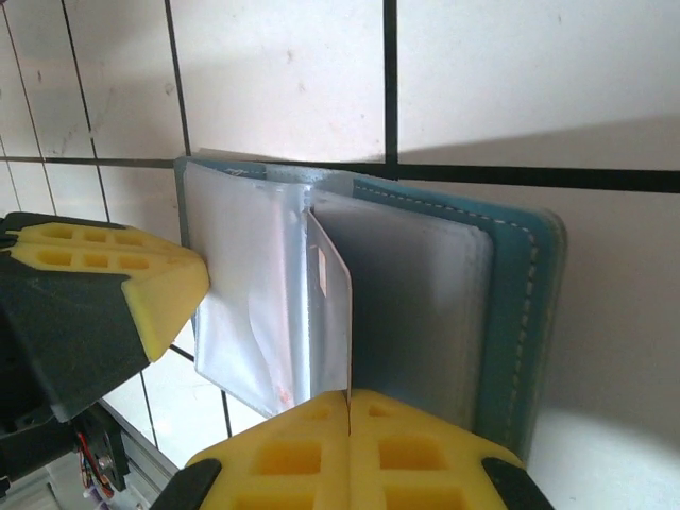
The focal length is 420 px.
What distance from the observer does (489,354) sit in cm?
9.6

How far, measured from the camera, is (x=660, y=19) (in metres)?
0.069

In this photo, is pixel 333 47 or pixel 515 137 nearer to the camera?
pixel 515 137

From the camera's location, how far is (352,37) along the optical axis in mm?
108

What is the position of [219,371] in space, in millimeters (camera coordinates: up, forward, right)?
(-50, 186, -53)

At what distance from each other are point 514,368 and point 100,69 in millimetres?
226

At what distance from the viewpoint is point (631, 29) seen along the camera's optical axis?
72 millimetres

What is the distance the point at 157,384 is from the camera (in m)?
0.264

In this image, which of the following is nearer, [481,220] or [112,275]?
[481,220]

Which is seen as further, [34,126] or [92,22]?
[34,126]

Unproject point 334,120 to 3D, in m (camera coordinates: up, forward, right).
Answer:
(0.039, 0.119, -0.002)

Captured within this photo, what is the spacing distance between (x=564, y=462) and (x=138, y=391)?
0.278 m

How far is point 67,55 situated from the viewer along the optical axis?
226 millimetres

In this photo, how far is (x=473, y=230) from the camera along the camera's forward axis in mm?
89

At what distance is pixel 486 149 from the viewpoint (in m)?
0.093

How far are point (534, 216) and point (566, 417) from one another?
0.048 metres

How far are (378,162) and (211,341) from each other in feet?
0.378

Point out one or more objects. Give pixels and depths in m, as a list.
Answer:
- thin translucent leaf (332,303): 0.117 m
